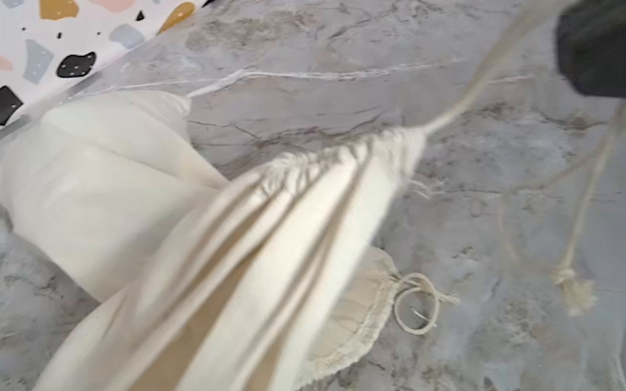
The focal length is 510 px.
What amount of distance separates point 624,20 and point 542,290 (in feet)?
0.91

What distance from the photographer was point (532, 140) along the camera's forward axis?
44.4 cm

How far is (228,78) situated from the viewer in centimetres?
50.0

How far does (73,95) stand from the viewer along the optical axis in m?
0.50

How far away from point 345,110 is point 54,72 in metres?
0.31

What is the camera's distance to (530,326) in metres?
0.35

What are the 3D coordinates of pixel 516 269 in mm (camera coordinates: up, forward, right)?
(-47, 373, 132)

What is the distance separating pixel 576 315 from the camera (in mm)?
354

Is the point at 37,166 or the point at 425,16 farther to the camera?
the point at 425,16

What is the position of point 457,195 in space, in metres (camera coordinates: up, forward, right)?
(0.000, 0.411, 0.104)

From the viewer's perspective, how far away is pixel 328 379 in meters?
0.33

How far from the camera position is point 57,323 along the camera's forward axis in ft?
1.13

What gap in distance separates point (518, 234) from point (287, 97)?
0.727 feet

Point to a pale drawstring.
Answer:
(520, 31)

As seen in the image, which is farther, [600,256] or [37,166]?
[600,256]

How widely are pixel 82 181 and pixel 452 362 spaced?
254 mm

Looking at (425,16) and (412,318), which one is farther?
(425,16)

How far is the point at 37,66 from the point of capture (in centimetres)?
48.7
